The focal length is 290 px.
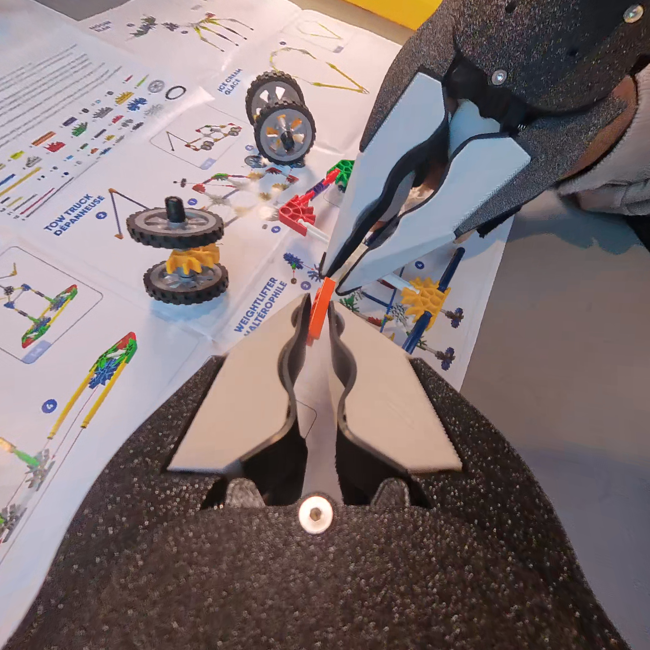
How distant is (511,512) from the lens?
56mm

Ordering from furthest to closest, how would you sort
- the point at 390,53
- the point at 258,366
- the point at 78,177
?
the point at 390,53 → the point at 78,177 → the point at 258,366

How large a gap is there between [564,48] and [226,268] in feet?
0.62

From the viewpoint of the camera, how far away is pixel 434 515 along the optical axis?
0.170 ft

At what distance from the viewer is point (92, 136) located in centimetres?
22.6

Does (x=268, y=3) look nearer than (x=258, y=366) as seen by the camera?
No

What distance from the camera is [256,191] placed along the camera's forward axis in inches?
8.73

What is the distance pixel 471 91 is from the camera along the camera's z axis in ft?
0.44

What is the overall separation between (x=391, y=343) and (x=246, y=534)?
0.233ft

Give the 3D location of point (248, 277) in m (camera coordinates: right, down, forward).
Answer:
(-0.050, -0.031, 0.190)

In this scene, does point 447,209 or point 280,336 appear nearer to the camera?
point 280,336

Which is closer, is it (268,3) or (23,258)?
(23,258)

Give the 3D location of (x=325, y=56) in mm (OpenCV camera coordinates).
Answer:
(0, -272, 299)

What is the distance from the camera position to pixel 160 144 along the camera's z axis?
0.754 ft

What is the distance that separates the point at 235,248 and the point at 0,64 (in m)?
0.27

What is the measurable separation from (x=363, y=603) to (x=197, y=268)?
151mm

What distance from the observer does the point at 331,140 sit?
0.25 m

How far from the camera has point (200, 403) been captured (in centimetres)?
7.8

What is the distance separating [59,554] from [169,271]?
12.6 cm

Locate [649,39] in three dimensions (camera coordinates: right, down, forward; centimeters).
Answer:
(11.7, -10.3, 10.7)

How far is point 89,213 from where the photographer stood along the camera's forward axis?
0.20 meters

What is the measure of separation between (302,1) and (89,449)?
19.12 inches

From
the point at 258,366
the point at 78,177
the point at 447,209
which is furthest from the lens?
the point at 78,177
